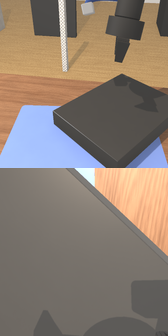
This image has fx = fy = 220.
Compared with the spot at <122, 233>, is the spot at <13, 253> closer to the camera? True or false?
false
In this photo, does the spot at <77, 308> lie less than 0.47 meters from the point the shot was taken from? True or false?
true
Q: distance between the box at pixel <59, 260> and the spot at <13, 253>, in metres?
about 0.051 meters
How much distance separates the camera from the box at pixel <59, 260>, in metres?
about 0.206 meters
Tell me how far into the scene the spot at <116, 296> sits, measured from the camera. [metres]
about 0.200 meters
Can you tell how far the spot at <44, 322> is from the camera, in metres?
about 0.228 meters
